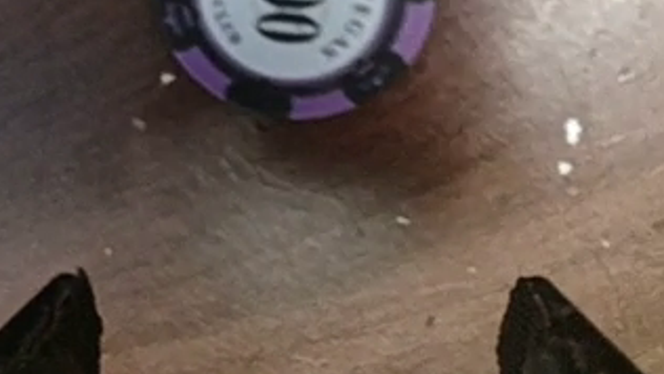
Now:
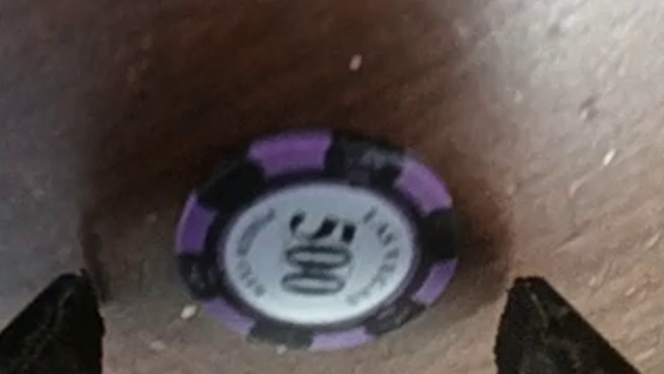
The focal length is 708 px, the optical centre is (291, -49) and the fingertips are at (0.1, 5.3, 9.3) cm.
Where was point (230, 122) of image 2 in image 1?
out of view
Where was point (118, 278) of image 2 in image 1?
[100, 36]
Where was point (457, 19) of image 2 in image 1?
out of view
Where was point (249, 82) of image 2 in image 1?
out of view
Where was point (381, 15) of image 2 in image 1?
out of view
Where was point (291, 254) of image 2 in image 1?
out of view
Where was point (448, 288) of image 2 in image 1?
[429, 49]
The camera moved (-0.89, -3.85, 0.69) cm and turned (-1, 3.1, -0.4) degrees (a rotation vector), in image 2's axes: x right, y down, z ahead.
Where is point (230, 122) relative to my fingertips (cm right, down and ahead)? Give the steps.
Match in image 1: out of view, so can't triangulate
Estimated depth ≈ 8.9 cm
Right of the camera = (x - centre x) · depth / focal length = (230 - 291) · 8.9 / 708 = -0.8 cm
Down from the camera = (y - centre y) · depth / focal length = (122 - (-49)) · 8.9 / 708 = 2.1 cm
From the fingertips = (right, down, depth) - fingertips = (-0.8, 2.1, 8.9) - (0.1, 5.3, 9.3) = (-0.9, -3.2, -0.4) cm
Between the fingers? no
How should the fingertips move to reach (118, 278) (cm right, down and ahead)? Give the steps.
Match in image 1: (100, 36)
Lens distortion: too large to triangulate
Estimated depth ≈ 9.7 cm
Right of the camera ≈ -2.6 cm
Down from the camera ≈ 4.9 cm
From the fingertips = (right, down, depth) - fingertips = (-2.6, 4.9, 9.7) - (0.1, 5.3, 9.3) = (-2.7, -0.4, 0.4) cm
Between the fingers? maybe
